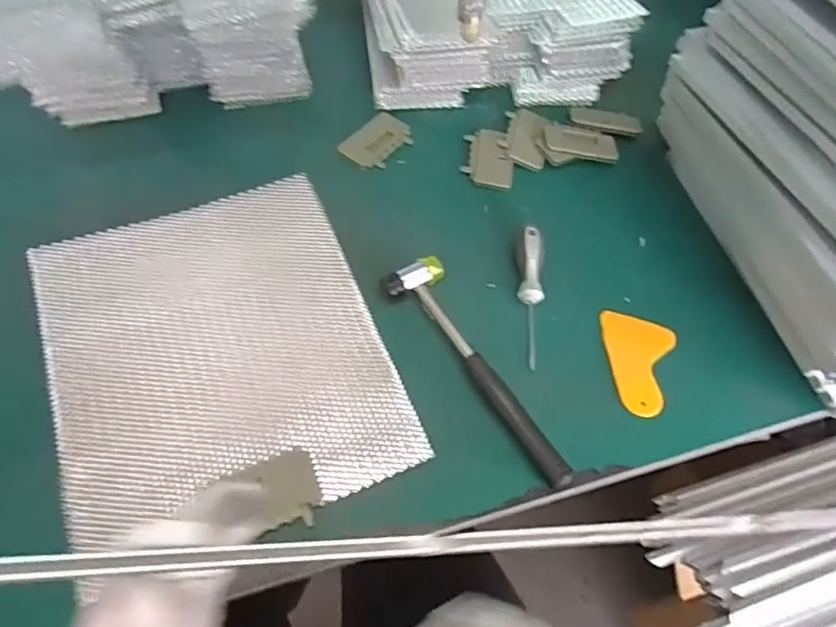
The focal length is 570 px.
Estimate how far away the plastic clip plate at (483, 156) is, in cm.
65.7
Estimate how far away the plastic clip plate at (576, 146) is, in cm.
67.5
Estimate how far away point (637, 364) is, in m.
0.538
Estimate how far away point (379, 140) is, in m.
0.661
